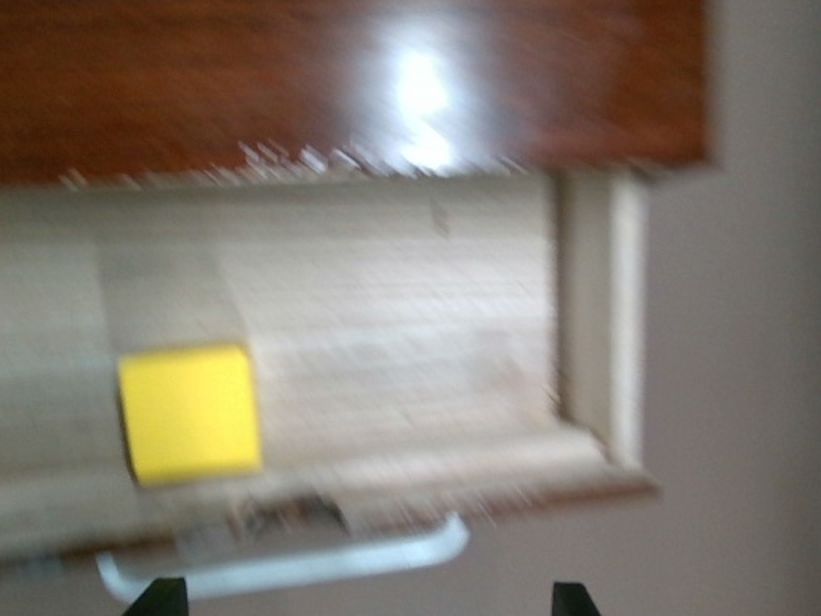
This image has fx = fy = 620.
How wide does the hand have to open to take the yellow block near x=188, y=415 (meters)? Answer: 0.056 m
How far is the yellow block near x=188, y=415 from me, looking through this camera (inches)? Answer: 10.5 in
